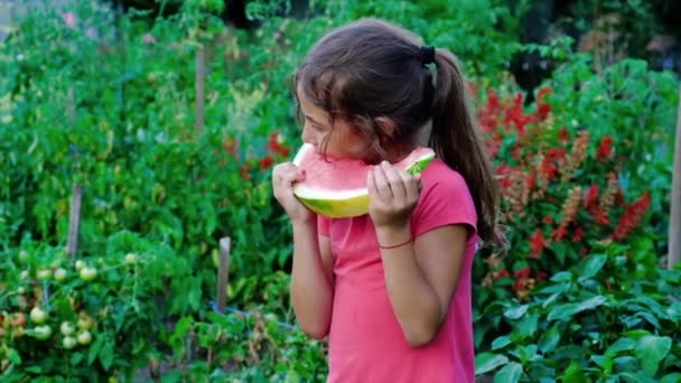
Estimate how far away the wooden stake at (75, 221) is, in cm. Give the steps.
Opposite edges: (77, 183), (71, 258)
Physical size ≈ 30.5 cm
Size in pixels = sqrt((77 - 71)^2 + (258 - 183)^2) = 75 px
Focal length ≈ 1060 px
Depth = focal length * physical size / size in pixels = 1060 * 30.5 / 75 = 431.1 cm
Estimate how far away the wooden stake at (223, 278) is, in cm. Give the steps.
Opposite edges: (225, 236), (220, 311)
Physical size ≈ 29.9 cm
Size in pixels = sqrt((225 - 220)^2 + (311 - 236)^2) = 75 px
Depth = focal length * physical size / size in pixels = 1060 * 29.9 / 75 = 422.6 cm
